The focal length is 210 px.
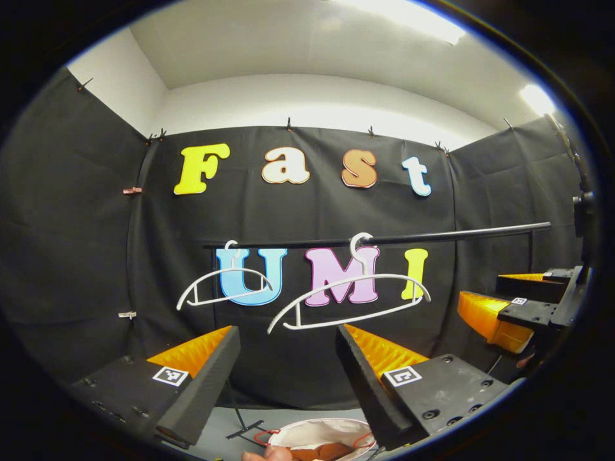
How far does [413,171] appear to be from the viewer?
1.083 meters

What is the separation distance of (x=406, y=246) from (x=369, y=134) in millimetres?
781

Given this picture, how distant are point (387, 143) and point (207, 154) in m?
1.062

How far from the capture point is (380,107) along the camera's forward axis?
1425mm

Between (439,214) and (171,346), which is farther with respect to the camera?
(439,214)

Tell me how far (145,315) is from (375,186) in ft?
4.697

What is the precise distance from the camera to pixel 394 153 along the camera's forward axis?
1.095 metres

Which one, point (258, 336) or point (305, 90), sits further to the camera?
point (305, 90)

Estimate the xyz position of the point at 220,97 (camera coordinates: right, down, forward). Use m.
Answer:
(-0.740, -1.372, 1.337)

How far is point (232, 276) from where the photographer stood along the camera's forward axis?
0.851 m

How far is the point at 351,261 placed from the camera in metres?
0.931

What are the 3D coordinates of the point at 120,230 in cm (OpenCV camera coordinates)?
(-90.6, -0.8, 68.6)

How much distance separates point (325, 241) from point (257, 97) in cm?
167.4

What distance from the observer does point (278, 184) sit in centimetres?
97.8

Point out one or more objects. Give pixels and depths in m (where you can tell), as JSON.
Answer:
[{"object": "white laundry hamper", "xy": [315, 433]}, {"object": "black rail", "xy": [455, 234], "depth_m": 0.293}]

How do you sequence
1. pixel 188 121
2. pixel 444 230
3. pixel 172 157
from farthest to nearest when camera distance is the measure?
1. pixel 188 121
2. pixel 444 230
3. pixel 172 157

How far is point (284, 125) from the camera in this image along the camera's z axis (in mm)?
1121

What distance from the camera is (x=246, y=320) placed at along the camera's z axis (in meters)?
0.820
